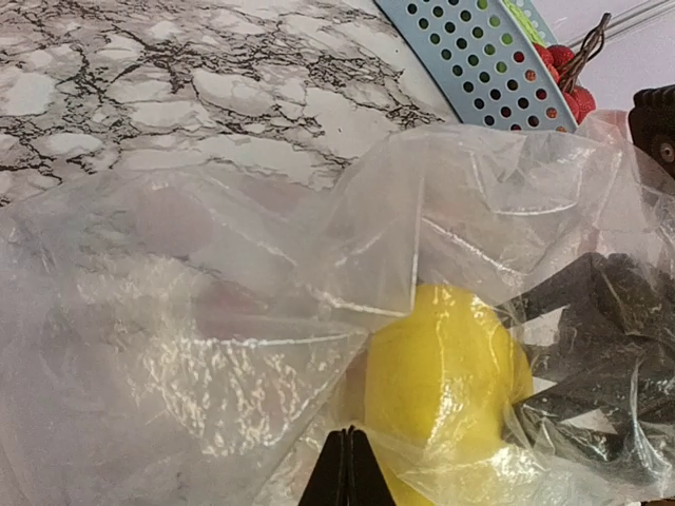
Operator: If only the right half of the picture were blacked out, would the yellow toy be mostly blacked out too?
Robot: Yes.
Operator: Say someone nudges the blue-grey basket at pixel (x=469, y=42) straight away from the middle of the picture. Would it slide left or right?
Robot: Right.
